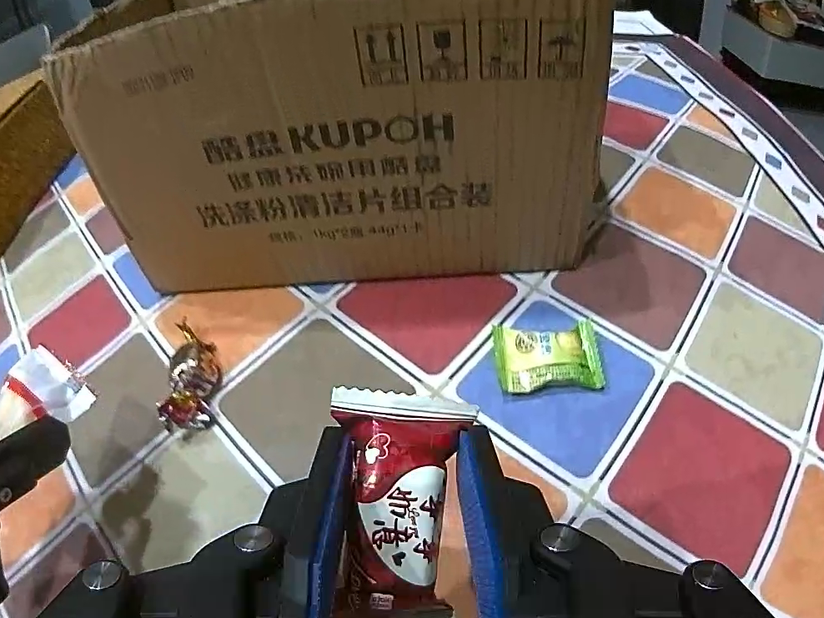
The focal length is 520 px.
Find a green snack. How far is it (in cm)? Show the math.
Pixel: (549, 359)
Edges: (546, 329), (550, 388)
Span in the image = sqrt((550 - 546)^2 + (388 - 329)^2) = 59 px
Physical span ≈ 2.5 cm
Distance = focal length * physical span / span in the image = 520 * 2.5 / 59 = 22.0 cm
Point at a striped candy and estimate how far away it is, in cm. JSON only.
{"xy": [193, 384], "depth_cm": 21.5}
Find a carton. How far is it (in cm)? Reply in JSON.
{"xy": [330, 146], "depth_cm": 19.5}
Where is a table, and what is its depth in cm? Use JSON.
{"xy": [697, 479], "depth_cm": 17.0}
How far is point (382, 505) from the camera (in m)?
0.102
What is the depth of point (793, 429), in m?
0.175
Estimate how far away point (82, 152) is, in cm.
19.3
